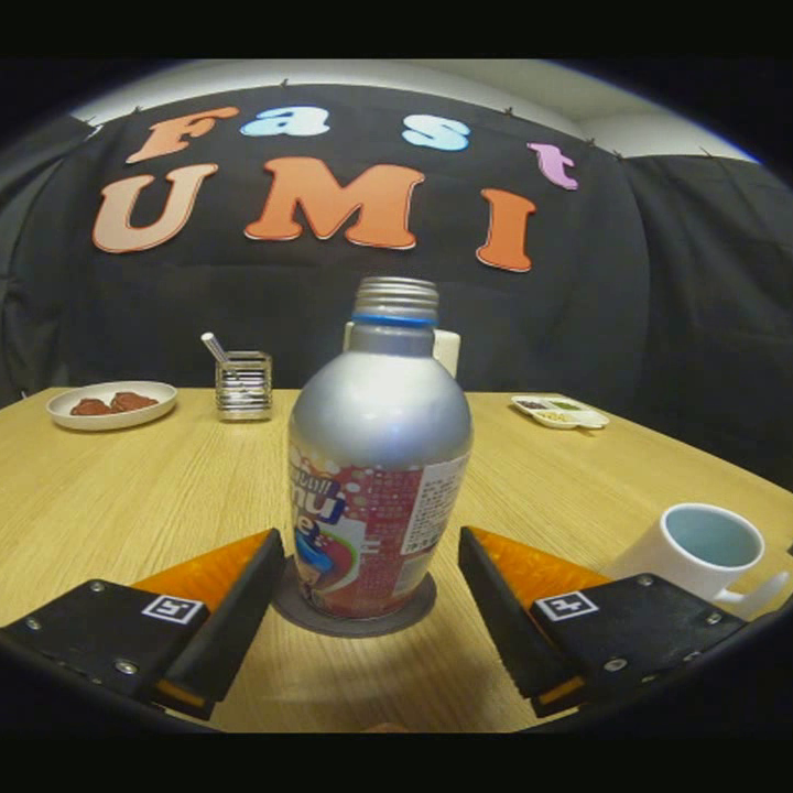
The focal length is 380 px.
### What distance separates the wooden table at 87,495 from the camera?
around 0.212 meters

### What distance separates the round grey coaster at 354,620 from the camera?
around 0.137 meters

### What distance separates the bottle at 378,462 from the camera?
around 0.098 meters

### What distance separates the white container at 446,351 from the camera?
around 0.393 meters

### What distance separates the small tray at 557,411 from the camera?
around 0.567 meters

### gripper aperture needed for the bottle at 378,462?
around 0.054 meters

